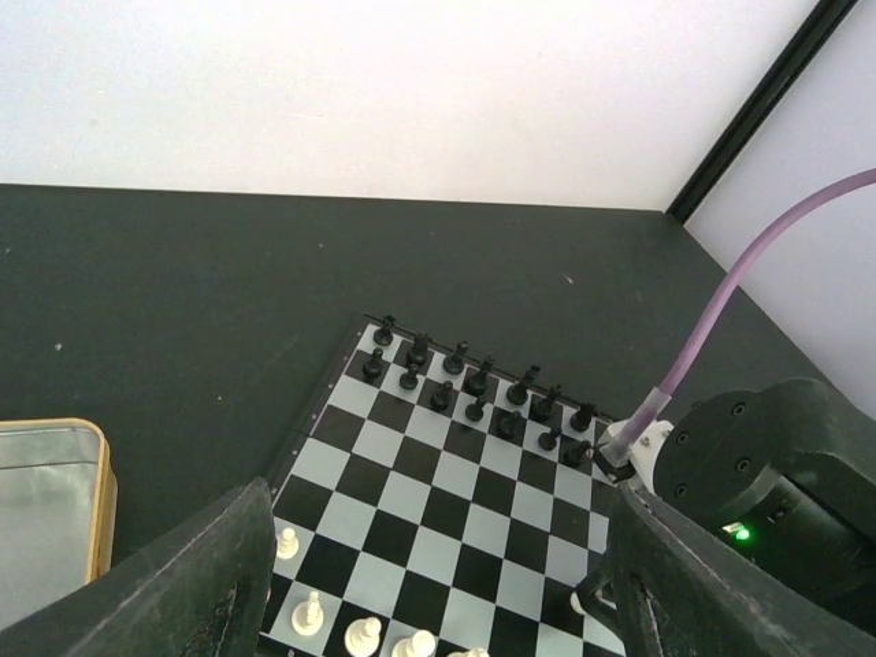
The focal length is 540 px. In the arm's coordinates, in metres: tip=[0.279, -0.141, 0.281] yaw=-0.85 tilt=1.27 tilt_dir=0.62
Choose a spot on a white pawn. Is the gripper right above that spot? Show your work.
White pawn: pixel (363, 633)
Going straight down, the gripper lands: below the image
Error right in the image ≈ 0.032 m
Error up in the image ≈ 0.054 m
Image right, in the arm's axes = (cos(yaw), sin(yaw)) = (cos(-0.85), sin(-0.85)) = (0.660, -0.751)
Image up, in the arm's axes = (-sin(yaw), cos(yaw)) = (0.751, 0.660)
Move = error right * image right + error up * image up = 0.032 * (0.660, -0.751) + 0.054 * (0.751, 0.660) = (0.062, 0.012) m
New position = tip + move = (0.279, -0.141) + (0.062, 0.012) = (0.341, -0.129) m
Distance to move = sqrt(0.062^2 + 0.012^2) = 0.063 m
Lined up (within 0.02 m)? 0.063 >= 0.02, so no
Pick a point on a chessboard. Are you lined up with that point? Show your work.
Chessboard: pixel (440, 526)
Going straight down, the gripper lands: below the image
Error right in the image ≈ 0.077 m
Error up in the image ≈ 0.129 m
Image right, in the arm's axes = (cos(yaw), sin(yaw)) = (cos(-0.85), sin(-0.85)) = (0.660, -0.751)
Image up, in the arm's axes = (-sin(yaw), cos(yaw)) = (0.751, 0.660)
Move = error right * image right + error up * image up = 0.077 * (0.660, -0.751) + 0.129 * (0.751, 0.660) = (0.148, 0.027) m
New position = tip + move = (0.279, -0.141) + (0.148, 0.027) = (0.427, -0.114) m
Distance to move = sqrt(0.148^2 + 0.027^2) = 0.150 m
Lined up (within 0.02 m)? 0.150 >= 0.02, so no
